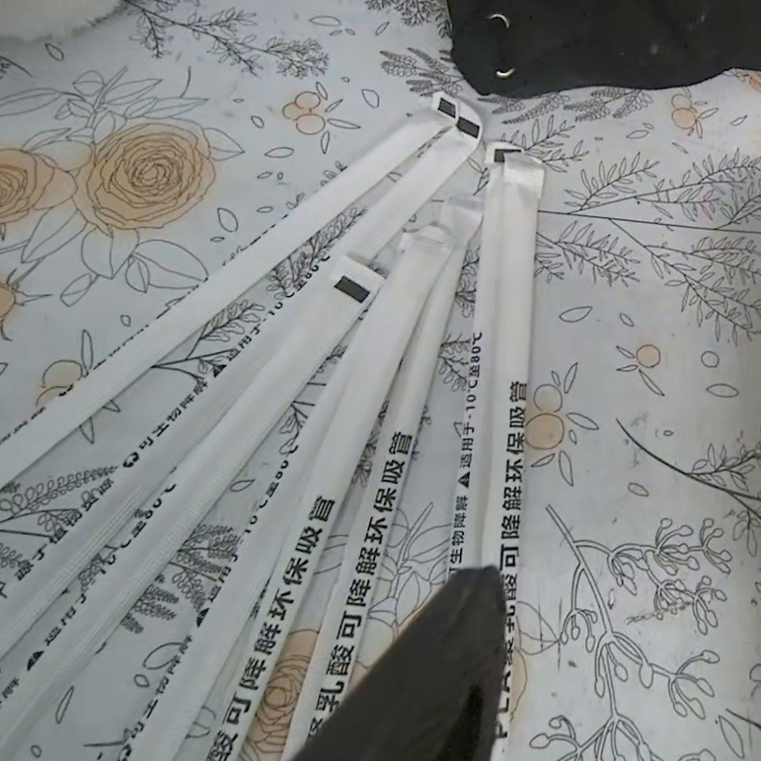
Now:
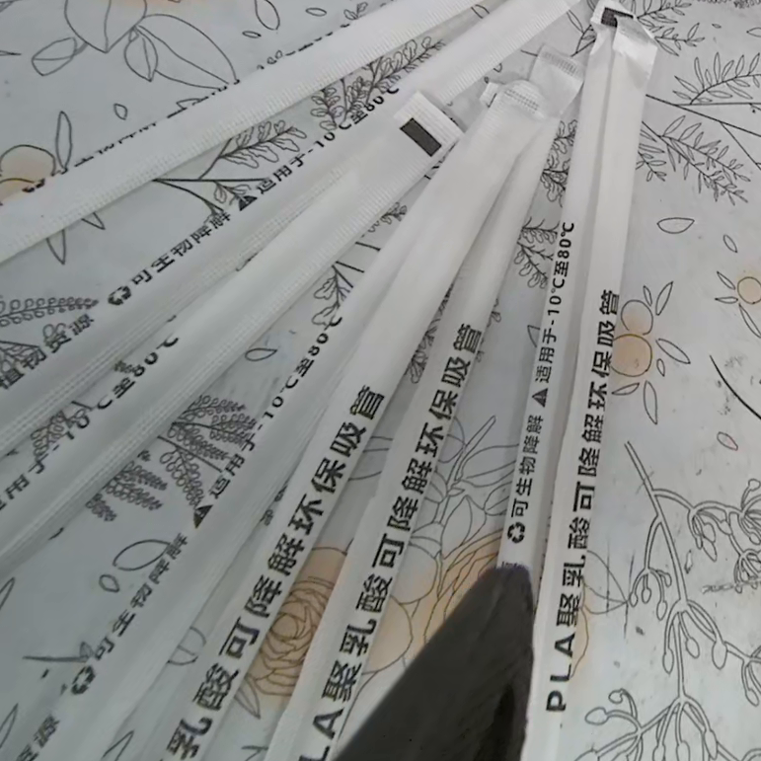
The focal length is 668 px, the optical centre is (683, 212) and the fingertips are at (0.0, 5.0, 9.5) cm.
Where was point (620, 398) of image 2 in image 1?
[538, 469]
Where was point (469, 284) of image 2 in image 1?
[399, 399]
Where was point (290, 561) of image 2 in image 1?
[271, 642]
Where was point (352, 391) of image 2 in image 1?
[310, 501]
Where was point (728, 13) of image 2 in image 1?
[608, 125]
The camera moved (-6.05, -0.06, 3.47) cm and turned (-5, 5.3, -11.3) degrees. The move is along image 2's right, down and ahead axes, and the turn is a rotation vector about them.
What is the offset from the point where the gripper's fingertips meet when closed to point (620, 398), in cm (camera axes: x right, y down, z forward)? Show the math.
Same point in image 1: (538, 469)
Lens distortion: small
Corrected for the turn = (538, 469) rotated by (5, -5.3, 11.3) degrees = (435, 371)
Disparity in x = 435 − 620 = -185 px
Pixels from centre = 435 − 683 = -248 px
Depth = (focal length × move right − pixels from centre × move ahead) ÷ disparity = (668 × (-6.05) − (-248) × 3.47) ÷ (-185) = (-4041.4 − (-860.56)) ÷ (-185) = -3180.84 ÷ (-185) = 17.2 cm
Right of the camera ≈ -1.6 cm
Down from the camera ≈ 4.5 cm
Offset = (right, down, depth) − fingertips = (-1.6, 4.5, 17.2) − (0.0, 5.0, 9.5) = (-1.6, -0.5, 7.7) cm
Between the fingers? no
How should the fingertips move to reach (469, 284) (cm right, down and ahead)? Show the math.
Same point in image 1: (399, 399)
Lens distortion: small
Corrected for the turn = (399, 399) rotated by (5, -5.3, 11.3) degrees = (302, 278)
Disparity in x = 302 − 469 = -167 px
Pixels from centre = 302 − 683 = -381 px
Depth = (focal length × move right − pixels from centre × move ahead) ÷ disparity = (668 × (-6.05) − (-381) × 3.47) ÷ (-167) = (-4041.4 − (-1322.07)) ÷ (-167) = -2719.33 ÷ (-167) = 16.3 cm
Right of the camera = (x − centre x) × depth ÷ focal length = (469 − 683) × 16.3 ÷ 668 = -5.2 cm
Down from the camera = (y − centre y) × depth ÷ focal length = (284 − 212) × 16.3 ÷ 668 = 1.8 cm
Offset = (right, down, depth) − fingertips = (-5.2, 1.8, 16.3) − (0.0, 5.0, 9.5) = (-5.2, -3.2, 6.8) cm
Between the fingers? no
